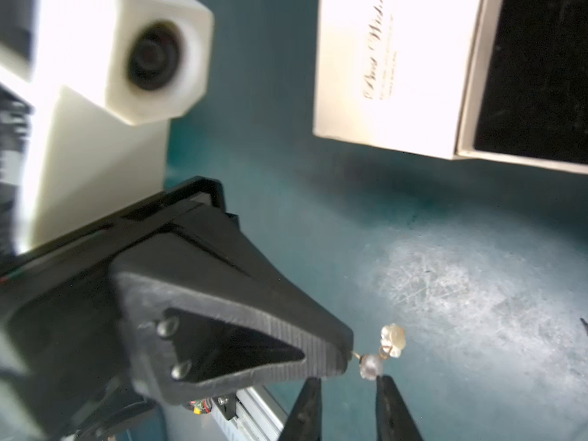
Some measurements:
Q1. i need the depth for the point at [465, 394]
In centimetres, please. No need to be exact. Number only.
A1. 15

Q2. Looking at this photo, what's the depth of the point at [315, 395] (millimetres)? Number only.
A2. 85

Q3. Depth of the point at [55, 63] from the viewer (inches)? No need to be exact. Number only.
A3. 3

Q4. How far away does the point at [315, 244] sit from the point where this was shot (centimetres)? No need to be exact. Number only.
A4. 23

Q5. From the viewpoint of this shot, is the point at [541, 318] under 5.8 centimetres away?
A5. No

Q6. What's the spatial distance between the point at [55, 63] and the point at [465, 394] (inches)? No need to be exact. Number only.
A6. 8

